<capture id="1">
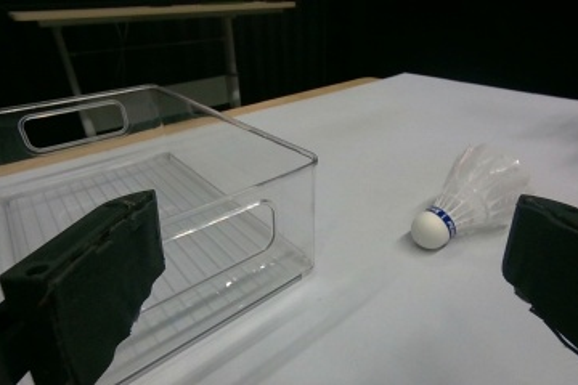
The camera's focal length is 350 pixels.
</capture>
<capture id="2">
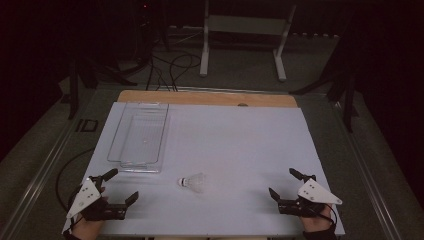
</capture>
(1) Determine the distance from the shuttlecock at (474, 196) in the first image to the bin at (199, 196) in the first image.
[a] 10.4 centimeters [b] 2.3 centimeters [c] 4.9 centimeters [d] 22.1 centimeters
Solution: [d]
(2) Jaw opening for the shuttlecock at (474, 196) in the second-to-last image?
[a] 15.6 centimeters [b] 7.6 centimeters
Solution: [b]
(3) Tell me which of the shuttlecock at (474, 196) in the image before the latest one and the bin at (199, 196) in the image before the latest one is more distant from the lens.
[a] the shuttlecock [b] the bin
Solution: [b]
